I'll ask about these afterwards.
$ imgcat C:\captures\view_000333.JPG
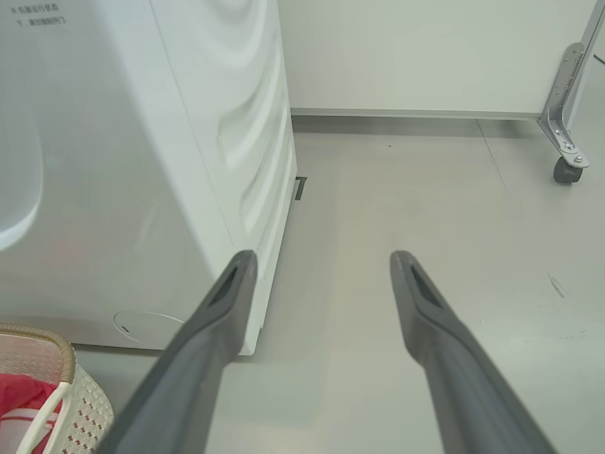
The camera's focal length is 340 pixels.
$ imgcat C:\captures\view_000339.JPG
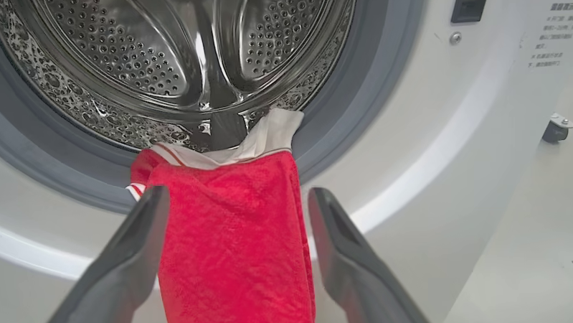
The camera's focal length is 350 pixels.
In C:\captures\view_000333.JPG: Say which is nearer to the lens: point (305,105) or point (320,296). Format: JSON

{"value": "point (320,296)"}

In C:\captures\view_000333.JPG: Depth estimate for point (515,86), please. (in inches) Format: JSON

{"value_in": 29.8}

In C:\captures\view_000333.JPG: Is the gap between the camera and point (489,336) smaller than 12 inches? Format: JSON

{"value": false}

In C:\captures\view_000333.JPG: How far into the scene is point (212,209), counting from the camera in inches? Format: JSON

{"value_in": 12.7}

